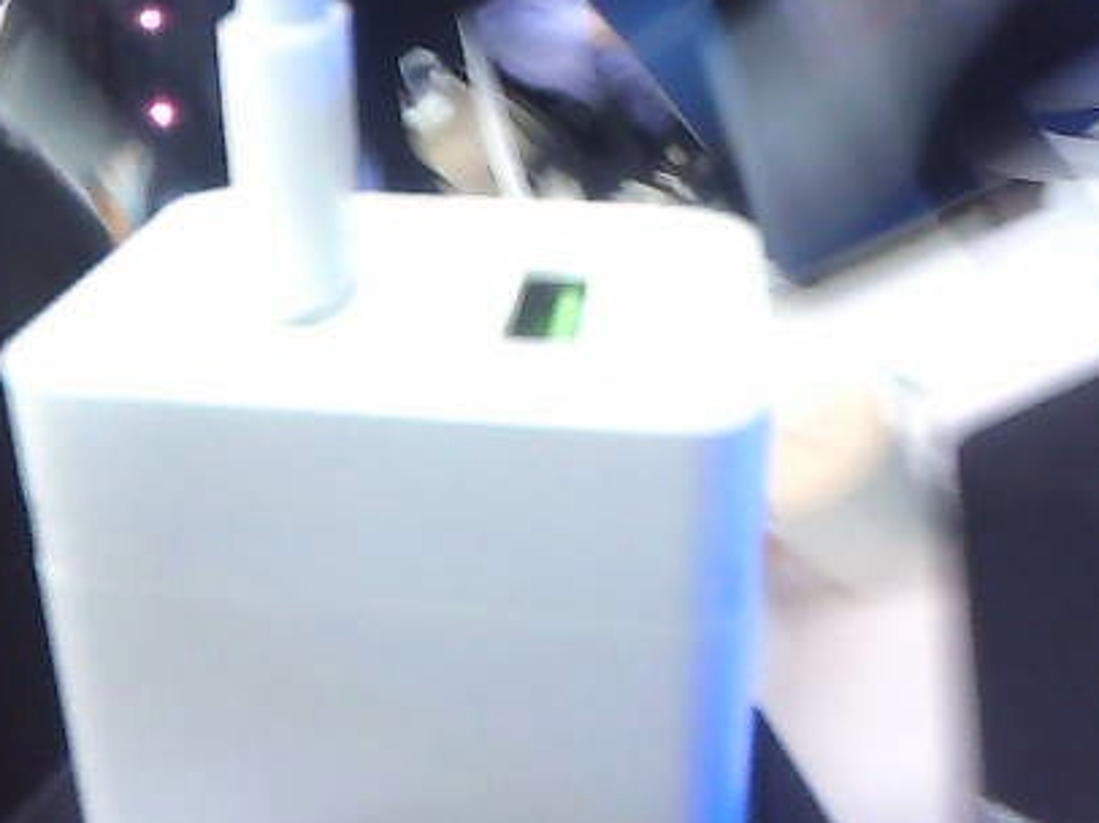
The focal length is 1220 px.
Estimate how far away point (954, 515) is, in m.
0.691
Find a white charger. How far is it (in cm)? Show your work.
Location: (410, 529)
Edge pixels: (36, 534), (761, 534)
Size in pixels = 761 - 36 = 725 px
True size ~ 4.1 cm
Distance = focal length * true size / size in pixels = 1220 * 4.1 / 725 = 6.9 cm
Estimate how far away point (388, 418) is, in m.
0.066
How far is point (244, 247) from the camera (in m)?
0.077
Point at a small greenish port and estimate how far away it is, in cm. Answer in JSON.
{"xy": [545, 307], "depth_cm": 7.5}
